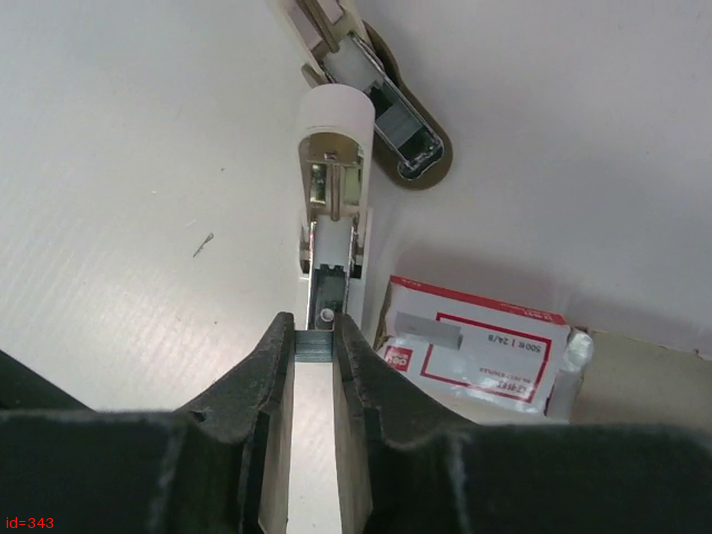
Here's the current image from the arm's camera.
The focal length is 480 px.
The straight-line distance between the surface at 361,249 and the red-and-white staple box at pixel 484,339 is 5.8 cm.
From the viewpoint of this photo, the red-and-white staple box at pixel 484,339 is 17.9 cm away.
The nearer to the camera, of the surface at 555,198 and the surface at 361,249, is the surface at 361,249.
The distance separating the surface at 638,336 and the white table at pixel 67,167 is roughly 24.5 cm.
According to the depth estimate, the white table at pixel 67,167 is 19.5 cm from the camera.
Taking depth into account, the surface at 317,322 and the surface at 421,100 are 9.8 cm apart.
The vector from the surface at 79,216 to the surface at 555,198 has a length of 19.7 cm.
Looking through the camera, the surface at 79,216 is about 19.6 cm away.
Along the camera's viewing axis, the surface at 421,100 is 19.1 cm out.
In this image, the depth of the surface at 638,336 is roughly 19.6 cm.
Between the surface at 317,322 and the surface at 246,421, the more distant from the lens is the surface at 317,322.
